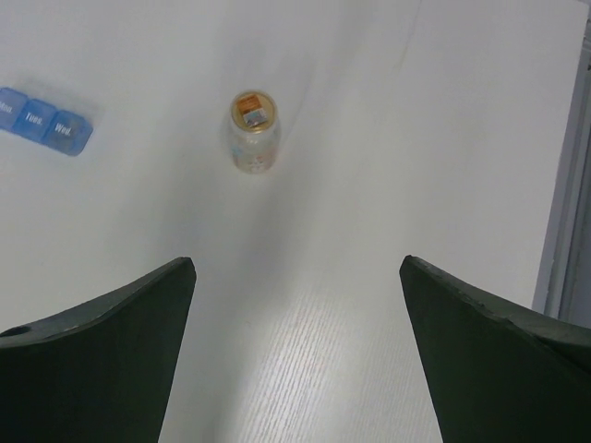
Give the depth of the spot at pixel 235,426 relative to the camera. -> 0.340 metres
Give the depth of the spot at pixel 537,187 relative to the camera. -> 0.419 metres
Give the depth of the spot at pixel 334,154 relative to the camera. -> 0.393 metres
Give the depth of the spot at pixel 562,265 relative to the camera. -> 0.418 metres
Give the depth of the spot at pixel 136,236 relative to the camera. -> 0.355 metres
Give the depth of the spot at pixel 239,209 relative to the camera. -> 0.371 metres
